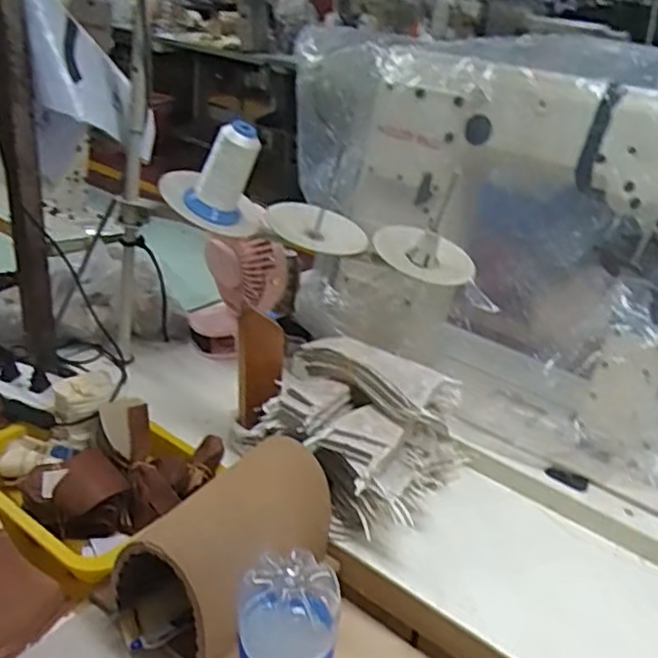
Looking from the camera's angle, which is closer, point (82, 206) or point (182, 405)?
point (182, 405)

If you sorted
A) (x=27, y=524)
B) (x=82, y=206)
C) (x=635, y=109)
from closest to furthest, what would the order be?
(x=27, y=524)
(x=635, y=109)
(x=82, y=206)

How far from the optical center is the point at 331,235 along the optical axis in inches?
33.10

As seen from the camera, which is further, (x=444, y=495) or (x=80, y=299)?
(x=80, y=299)

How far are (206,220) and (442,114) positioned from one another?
1.025 ft

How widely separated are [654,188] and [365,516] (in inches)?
18.06

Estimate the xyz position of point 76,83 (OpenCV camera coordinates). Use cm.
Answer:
(-27.5, -26.8, 74.3)

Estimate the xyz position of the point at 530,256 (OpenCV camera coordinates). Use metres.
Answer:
(0.241, -0.086, 0.811)

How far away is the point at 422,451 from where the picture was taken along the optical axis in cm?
72.0

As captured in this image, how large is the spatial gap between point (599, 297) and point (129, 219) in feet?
1.816

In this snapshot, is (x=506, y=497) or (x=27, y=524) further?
(x=506, y=497)

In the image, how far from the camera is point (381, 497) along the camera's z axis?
649 millimetres

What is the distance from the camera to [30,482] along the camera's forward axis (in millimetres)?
649

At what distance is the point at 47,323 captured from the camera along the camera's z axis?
2.965 ft

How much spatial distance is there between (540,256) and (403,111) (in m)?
0.250

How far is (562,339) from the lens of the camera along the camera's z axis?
2.547 ft

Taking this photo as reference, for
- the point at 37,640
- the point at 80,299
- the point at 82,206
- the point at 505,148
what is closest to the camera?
the point at 37,640

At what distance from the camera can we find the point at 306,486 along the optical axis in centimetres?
63.0

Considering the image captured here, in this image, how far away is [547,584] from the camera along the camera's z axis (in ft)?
2.229

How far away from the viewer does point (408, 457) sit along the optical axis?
2.286ft

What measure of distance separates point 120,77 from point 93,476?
452 mm

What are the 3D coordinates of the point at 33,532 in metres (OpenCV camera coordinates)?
(-0.280, 0.193, 0.635)

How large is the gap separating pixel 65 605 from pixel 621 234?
672mm
